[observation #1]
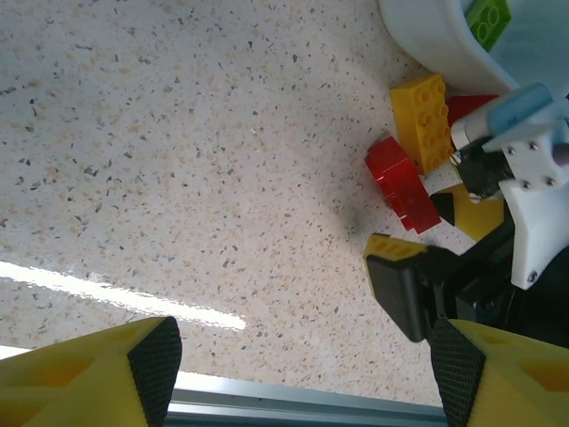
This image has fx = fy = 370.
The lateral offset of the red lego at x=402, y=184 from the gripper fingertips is 2.4in right.
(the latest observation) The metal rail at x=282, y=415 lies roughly 8.5in from the fingertips.
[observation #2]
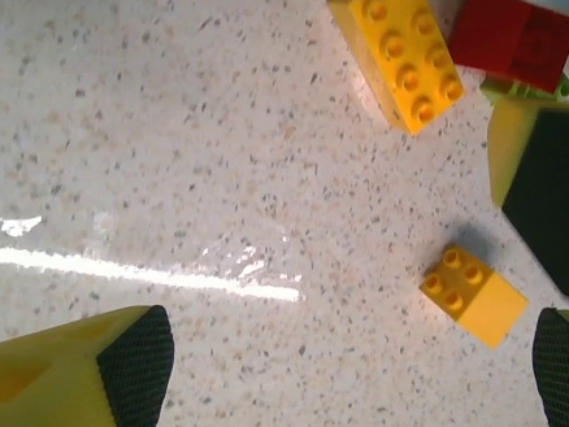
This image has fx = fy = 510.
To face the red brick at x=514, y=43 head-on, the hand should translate 2.5in right and 0.8in up.
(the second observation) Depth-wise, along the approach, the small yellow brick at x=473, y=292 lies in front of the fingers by 4.7in.
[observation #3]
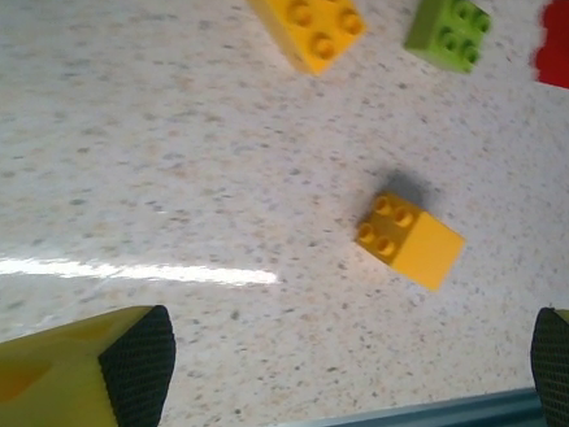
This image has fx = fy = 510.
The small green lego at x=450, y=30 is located 7.0in from the end effector's fingertips.
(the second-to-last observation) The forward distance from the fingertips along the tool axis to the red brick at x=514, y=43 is 5.1in.
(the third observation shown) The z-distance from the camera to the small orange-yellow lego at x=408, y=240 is 9.4in.
